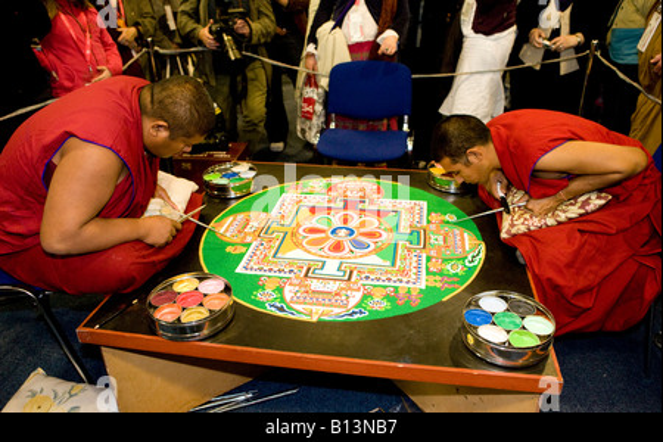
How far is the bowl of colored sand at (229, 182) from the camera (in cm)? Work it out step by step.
Edge pixels: (202, 176), (255, 176)
Real span ≈ 25.5 cm
Span in pixels = 255 - 202 = 53 px
Focal length ≈ 470 px
Distance = focal length × real span / span in pixels = 470 × 25.5 / 53 = 226.1 cm
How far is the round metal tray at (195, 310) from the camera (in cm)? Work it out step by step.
Edge pixels: (146, 306), (234, 306)
Real span ≈ 26.5 cm
Span in pixels = 234 - 146 = 88 px
Distance = focal length × real span / span in pixels = 470 × 26.5 / 88 = 141.5 cm
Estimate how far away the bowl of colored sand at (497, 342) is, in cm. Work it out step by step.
Edge pixels: (459, 329), (555, 329)
Real span ≈ 26.5 cm
Span in pixels = 555 - 459 = 96 px
Distance = focal length × real span / span in pixels = 470 × 26.5 / 96 = 129.7 cm
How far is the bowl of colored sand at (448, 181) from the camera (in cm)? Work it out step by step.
Edge pixels: (428, 164), (463, 191)
Real span ≈ 20.9 cm
Span in pixels = √((463 - 428)² + (191 - 164)²) = 44 px
Distance = focal length × real span / span in pixels = 470 × 20.9 / 44 = 223.2 cm
